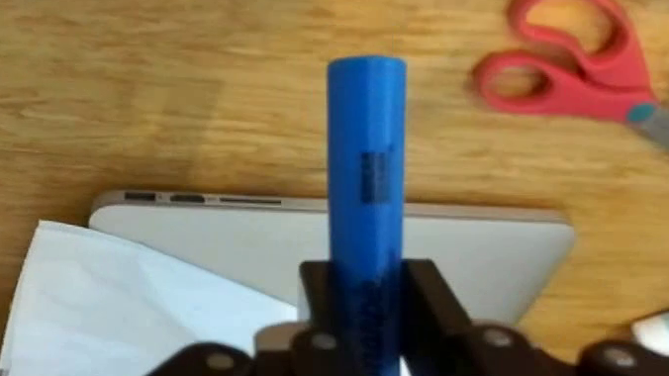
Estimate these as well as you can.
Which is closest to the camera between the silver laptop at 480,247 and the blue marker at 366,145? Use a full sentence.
Looking at the silver laptop at 480,247 and the blue marker at 366,145, the camera sits closer to the blue marker.
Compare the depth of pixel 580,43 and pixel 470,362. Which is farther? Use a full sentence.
Of pixel 580,43 and pixel 470,362, the one farther from the camera is pixel 580,43.
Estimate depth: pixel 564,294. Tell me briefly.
Looking through the camera, pixel 564,294 is about 40.0 cm away.
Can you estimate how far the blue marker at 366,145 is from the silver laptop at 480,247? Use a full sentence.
The silver laptop at 480,247 and the blue marker at 366,145 are 19.0 cm apart.
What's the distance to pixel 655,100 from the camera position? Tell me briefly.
Pixel 655,100 lies at roughly 29.6 cm from the camera.
